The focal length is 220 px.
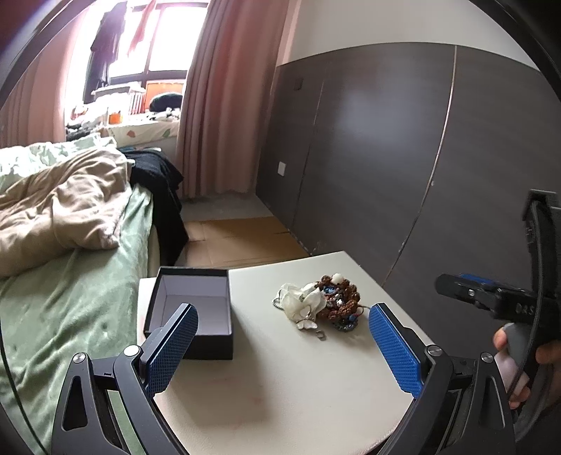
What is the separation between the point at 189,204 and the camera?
1.571 meters

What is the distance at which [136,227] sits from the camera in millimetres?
470

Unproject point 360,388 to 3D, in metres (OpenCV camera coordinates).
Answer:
(0.106, 0.195, 0.228)

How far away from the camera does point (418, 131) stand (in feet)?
1.864

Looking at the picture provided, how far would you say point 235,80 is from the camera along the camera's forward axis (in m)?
1.220

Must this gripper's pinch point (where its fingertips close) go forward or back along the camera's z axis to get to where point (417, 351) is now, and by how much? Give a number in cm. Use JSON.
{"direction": "back", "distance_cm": 6.5}

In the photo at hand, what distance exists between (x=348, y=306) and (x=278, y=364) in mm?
137

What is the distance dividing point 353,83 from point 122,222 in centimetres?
107.2

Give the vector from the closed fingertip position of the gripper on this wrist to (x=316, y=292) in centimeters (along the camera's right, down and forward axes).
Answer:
(5.2, 4.0, 19.1)

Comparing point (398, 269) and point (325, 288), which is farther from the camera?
point (398, 269)

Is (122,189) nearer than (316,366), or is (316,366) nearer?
(316,366)

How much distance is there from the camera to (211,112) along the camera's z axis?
4.238 ft

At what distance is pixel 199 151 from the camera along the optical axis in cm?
142.2

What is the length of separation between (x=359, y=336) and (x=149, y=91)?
2.609m

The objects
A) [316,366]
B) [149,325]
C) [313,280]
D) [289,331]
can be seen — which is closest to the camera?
[149,325]

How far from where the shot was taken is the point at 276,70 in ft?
4.319

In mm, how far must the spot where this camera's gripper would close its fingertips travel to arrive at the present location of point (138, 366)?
91

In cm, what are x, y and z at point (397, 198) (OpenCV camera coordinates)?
(42.6, -16.6, 71.0)

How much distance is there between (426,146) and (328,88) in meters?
0.667

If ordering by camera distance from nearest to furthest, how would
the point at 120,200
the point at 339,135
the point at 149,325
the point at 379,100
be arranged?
1. the point at 149,325
2. the point at 120,200
3. the point at 379,100
4. the point at 339,135

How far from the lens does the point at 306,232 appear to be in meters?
1.276

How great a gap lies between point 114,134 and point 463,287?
6.282 ft

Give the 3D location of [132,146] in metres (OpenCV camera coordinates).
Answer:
(-1.133, -0.732, 1.221)

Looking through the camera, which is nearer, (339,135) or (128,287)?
(128,287)

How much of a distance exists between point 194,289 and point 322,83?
1.211 m

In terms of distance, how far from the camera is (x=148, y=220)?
581 mm

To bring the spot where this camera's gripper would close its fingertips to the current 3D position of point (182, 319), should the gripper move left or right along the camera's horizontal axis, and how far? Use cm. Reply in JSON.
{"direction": "left", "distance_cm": 4.7}
